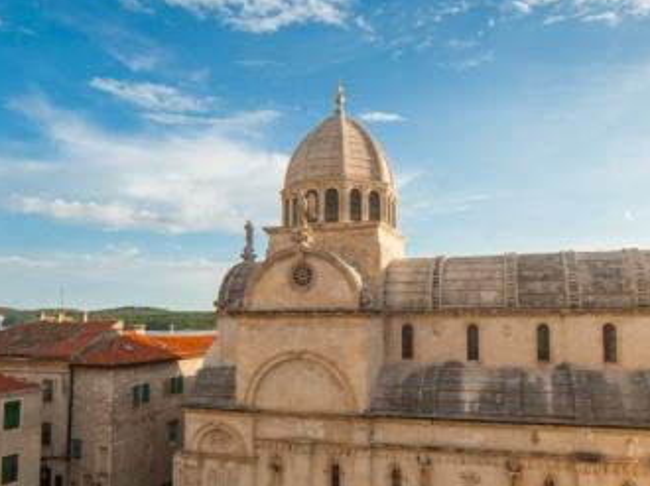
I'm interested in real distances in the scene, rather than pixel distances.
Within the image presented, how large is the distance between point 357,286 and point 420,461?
8042 mm

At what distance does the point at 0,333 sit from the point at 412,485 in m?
30.4

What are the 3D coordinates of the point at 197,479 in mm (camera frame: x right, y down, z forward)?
(-6112, 11437, 26899)

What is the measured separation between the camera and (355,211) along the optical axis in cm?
3113

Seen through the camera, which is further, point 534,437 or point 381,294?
point 381,294

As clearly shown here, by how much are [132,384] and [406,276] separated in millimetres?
16654

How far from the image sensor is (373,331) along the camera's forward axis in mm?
26071

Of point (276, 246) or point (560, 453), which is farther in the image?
point (276, 246)

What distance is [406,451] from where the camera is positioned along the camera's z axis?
23.9 meters

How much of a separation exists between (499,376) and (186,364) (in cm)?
2118

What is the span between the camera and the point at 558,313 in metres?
25.3

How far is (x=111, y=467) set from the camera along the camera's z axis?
29898 mm

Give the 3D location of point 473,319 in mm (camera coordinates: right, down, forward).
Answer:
(6994, 3662, 26450)

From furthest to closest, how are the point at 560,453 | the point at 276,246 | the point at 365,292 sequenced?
the point at 276,246 > the point at 365,292 > the point at 560,453

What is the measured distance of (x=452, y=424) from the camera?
2355 cm

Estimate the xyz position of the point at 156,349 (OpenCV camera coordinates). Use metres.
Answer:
(-10.59, 6.77, 35.58)

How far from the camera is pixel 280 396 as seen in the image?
26.5 m

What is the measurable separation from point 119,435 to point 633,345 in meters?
26.0

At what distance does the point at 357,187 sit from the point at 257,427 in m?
13.5

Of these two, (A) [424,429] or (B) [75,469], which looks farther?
(B) [75,469]

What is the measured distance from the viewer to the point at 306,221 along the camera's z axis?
30.9m

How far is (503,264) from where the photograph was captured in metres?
27.7

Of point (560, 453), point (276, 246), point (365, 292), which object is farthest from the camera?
point (276, 246)
